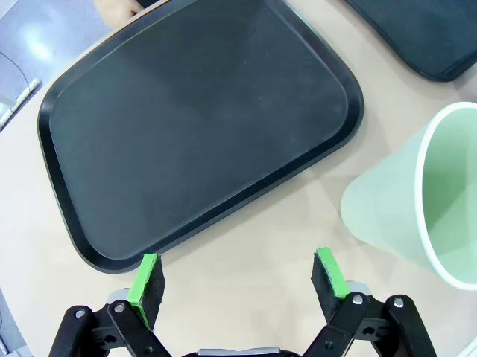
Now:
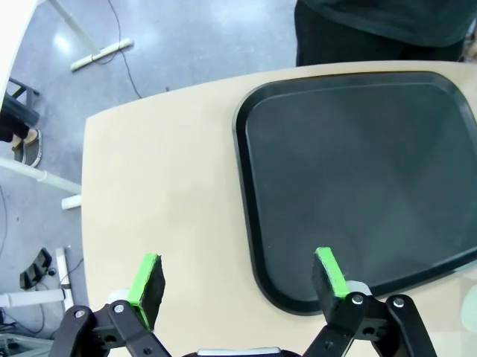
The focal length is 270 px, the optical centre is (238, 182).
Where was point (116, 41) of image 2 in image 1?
[26, 86]
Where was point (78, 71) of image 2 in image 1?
[4, 127]
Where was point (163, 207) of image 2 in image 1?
[19, 215]
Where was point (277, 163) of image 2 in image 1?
[72, 141]
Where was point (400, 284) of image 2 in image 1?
[215, 211]
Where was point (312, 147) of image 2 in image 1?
[95, 113]
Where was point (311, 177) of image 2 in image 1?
[98, 140]
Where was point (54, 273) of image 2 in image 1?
hidden
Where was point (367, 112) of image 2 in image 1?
[141, 54]
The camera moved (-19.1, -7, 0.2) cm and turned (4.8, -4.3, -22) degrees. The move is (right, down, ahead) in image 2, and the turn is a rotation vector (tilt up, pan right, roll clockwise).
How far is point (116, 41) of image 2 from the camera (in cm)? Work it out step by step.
In image 1: (26, 86)
Lens distortion: too large to triangulate
Depth ≈ 149.2 cm
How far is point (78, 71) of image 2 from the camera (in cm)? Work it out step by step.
In image 1: (4, 127)
Lens distortion: too large to triangulate
Depth ≈ 146.6 cm
